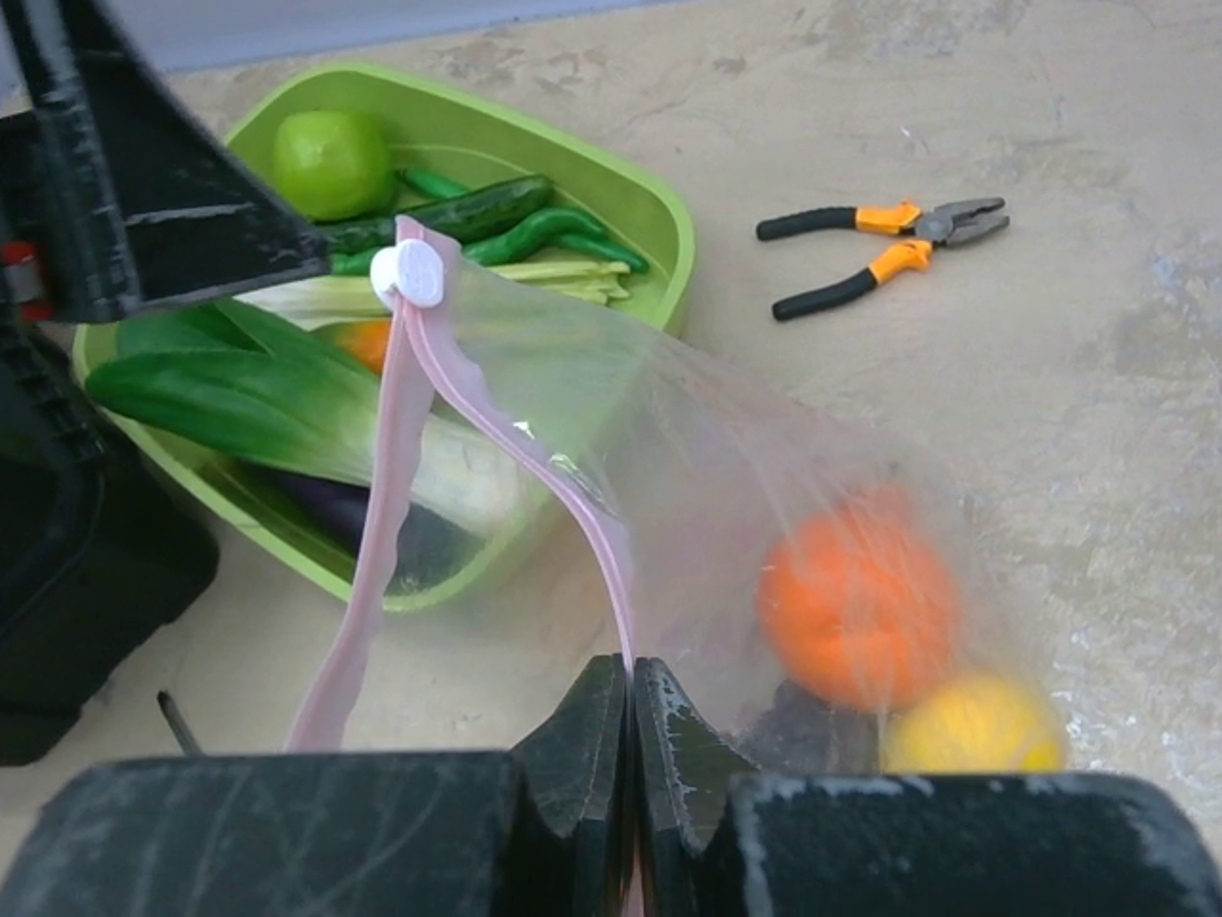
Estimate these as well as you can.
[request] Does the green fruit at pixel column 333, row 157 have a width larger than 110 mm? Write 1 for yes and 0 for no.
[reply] 0
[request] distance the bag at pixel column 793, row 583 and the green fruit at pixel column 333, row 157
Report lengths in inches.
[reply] 16 in
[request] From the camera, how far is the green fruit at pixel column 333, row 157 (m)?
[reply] The camera is 0.53 m from the green fruit at pixel column 333, row 157.
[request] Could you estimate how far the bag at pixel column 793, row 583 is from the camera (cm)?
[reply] Somewhere near 31 cm.
